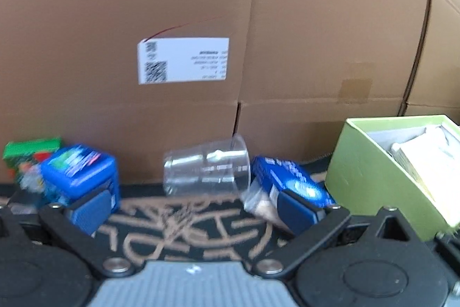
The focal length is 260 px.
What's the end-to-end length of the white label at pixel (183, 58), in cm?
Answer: Roughly 8.2cm.
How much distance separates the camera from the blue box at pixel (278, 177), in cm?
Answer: Roughly 25.9cm from the viewpoint.
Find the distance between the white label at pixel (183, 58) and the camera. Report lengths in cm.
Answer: About 22.7cm.
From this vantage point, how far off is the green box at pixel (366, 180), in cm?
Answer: Roughly 22.2cm from the viewpoint.
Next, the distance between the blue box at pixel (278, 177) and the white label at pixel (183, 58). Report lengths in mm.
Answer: Close to 153mm.
